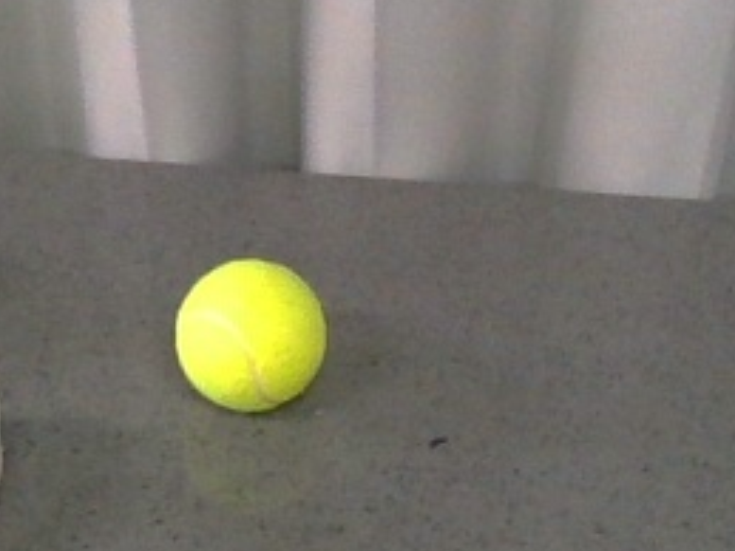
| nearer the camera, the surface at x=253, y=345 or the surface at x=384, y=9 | the surface at x=253, y=345 |
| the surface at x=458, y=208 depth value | 67.6 centimeters |
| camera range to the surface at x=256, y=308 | 49.4 centimeters |
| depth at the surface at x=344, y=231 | 65.4 centimeters |
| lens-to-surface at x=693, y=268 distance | 63.5 centimeters |
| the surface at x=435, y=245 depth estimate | 64.3 centimeters |
